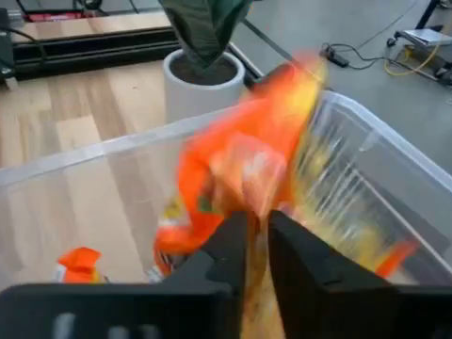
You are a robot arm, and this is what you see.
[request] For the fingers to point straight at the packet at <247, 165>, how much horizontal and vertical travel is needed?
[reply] Left by 0.003 meters, then up by 0.019 meters.
